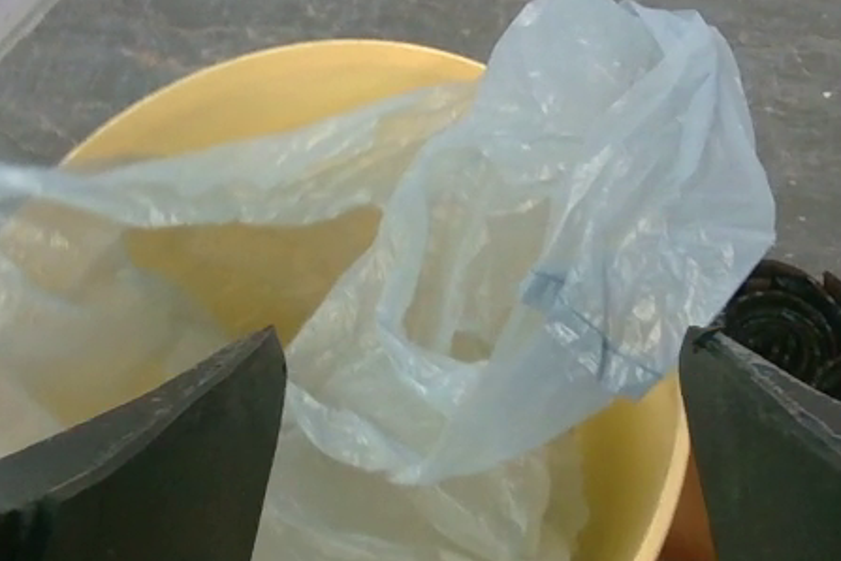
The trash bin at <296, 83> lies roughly 17.7cm from the fingertips.
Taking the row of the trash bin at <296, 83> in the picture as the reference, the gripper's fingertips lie below it.
